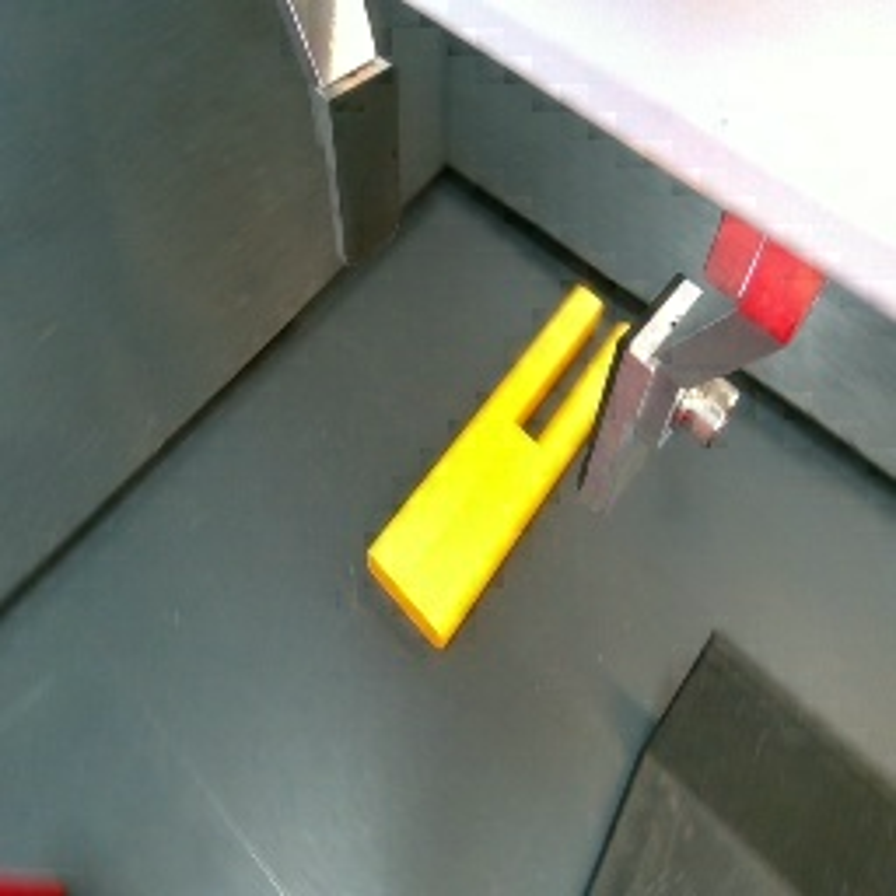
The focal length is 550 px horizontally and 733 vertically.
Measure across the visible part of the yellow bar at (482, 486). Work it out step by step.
Physical size ≈ 15.0 cm
Edges: (404, 603), (600, 313)
Size in pixels = √((600 - 404)² + (603 - 313)²) = 350 px
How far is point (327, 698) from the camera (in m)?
0.20
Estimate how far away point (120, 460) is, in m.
0.22
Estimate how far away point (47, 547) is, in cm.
20.9
